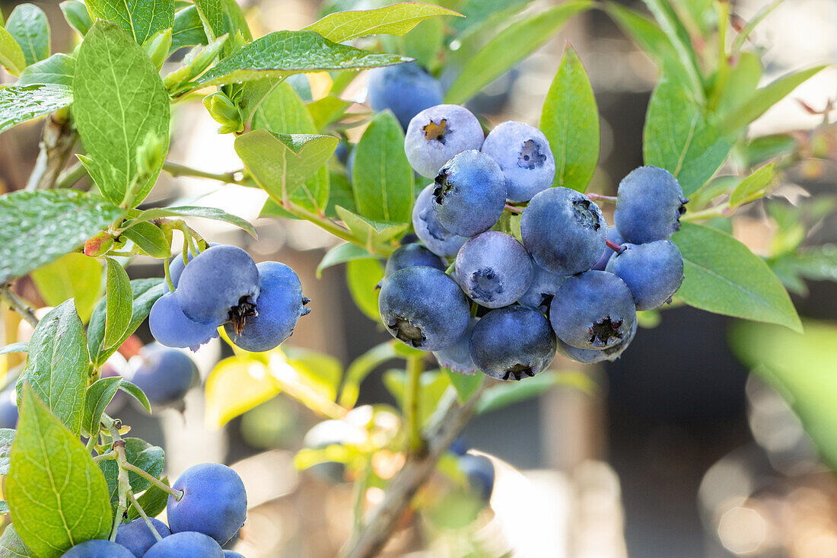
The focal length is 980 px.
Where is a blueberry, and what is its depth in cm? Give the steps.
Position in the image: (424, 308)
Edges: (383, 285), (465, 331)
Apparent size = √((465 − 383)² + (331 − 285)²) = 94 px
True size ≈ 1.7 cm
Depth = focal length × true size ÷ apparent size = 980 × 1.7 ÷ 94 = 17.7 cm
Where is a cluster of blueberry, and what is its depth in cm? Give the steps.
Position in the image: (526, 268)
Edges: (413, 227), (679, 283)
Apparent size = √((679 − 413)² + (283 − 227)²) = 272 px
True size ≈ 4.8 cm
Depth = focal length × true size ÷ apparent size = 980 × 4.8 ÷ 272 = 17.3 cm
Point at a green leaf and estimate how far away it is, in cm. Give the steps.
Position in the image: (292, 58)
Edges: (198, 80), (408, 58)
Apparent size = √((408 − 198)² + (80 − 58)²) = 211 px
True size ≈ 3.4 cm
Depth = focal length × true size ÷ apparent size = 980 × 3.4 ÷ 211 = 15.8 cm
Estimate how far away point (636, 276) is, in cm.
17.4
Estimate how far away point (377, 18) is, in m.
0.165
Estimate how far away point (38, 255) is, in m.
0.131
